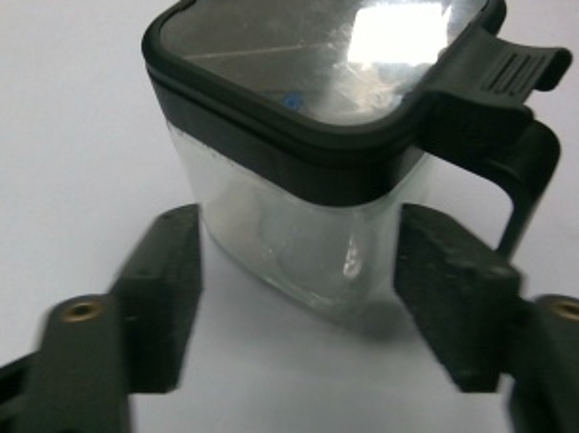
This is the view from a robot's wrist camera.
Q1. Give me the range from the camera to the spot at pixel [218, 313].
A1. About 14.8 centimeters

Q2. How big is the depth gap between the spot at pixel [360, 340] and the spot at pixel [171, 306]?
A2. About 7.0 centimeters

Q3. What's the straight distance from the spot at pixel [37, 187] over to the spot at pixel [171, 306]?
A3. About 15.5 centimeters

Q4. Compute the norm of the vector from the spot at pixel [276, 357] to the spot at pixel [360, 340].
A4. About 2.9 centimeters

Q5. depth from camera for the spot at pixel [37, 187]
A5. About 18.8 centimeters

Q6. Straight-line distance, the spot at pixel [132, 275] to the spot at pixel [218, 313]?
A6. About 8.2 centimeters

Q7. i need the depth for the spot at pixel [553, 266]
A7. About 15.2 centimeters

